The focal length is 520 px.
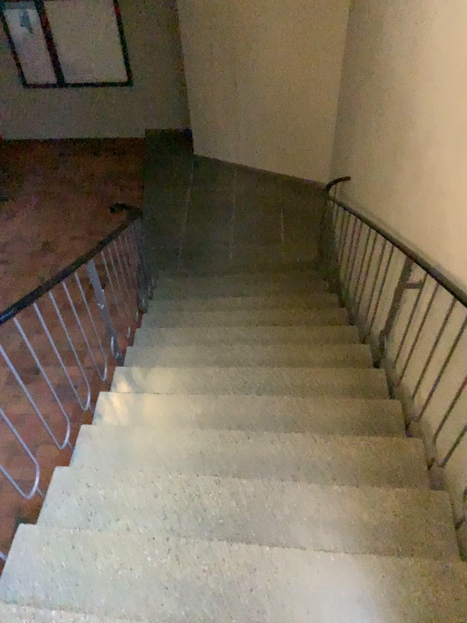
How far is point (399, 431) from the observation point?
2.56 meters

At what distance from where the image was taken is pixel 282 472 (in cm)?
223

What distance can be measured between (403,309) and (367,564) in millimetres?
1343

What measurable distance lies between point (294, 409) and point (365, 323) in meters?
1.07

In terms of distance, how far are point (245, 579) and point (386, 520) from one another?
0.61 meters

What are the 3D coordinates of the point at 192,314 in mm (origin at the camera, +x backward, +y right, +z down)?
(-4168, -325, 72)

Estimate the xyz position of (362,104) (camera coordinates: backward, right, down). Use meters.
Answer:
(-4.21, 1.06, -1.63)

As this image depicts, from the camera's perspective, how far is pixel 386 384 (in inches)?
118

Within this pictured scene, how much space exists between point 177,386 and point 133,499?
1.00 meters

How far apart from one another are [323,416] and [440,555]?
3.16 feet

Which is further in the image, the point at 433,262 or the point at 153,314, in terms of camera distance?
the point at 153,314

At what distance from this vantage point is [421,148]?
2723mm

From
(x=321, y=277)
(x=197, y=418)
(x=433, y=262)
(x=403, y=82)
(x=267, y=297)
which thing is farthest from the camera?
(x=321, y=277)

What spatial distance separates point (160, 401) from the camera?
2867 millimetres

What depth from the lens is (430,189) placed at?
257 centimetres

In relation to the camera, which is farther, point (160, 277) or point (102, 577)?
point (160, 277)

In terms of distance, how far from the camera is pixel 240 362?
3316 millimetres

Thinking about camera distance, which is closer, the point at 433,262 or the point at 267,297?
the point at 433,262

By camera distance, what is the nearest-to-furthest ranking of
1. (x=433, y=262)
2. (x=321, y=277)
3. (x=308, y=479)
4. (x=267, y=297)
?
(x=308, y=479) → (x=433, y=262) → (x=267, y=297) → (x=321, y=277)

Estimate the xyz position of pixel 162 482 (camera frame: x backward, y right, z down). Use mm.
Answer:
(-2180, -293, 745)

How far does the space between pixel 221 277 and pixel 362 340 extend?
1.81 meters

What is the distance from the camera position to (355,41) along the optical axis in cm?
452

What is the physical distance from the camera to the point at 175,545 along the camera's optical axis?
181cm
